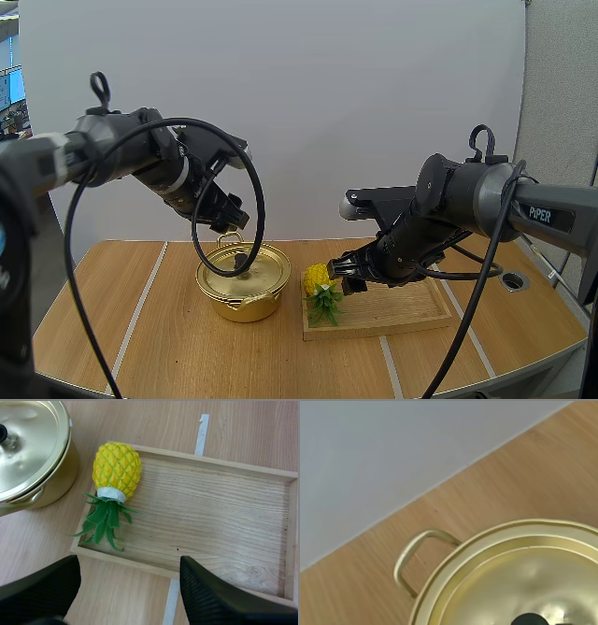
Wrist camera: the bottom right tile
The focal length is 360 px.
Query: How far back from the lens is pixel (451, 537)?
Result: 259 mm
Query: What's the length of the vector from pixel (511, 585) to pixel (352, 572)?
Result: 187 mm
Query: What is the Euclidean distance between pixel (451, 537) and pixel (483, 407)?
Result: 140 mm
Query: Is pixel (405, 459) located more distant from the camera compared to pixel (511, 585)? (Y/N)
Result: Y
Query: Which one is closer up, pixel (343, 403) or pixel (483, 407)?
Result: pixel (343, 403)
Query: How far are pixel (552, 427) and pixel (405, 459) from each other?
Result: 159 mm
Query: Please report the distance between the lens and pixel (352, 572).
Result: 360 mm
Query: What depth would a depth sensor at the camera report for pixel (552, 427)?
Result: 376 mm
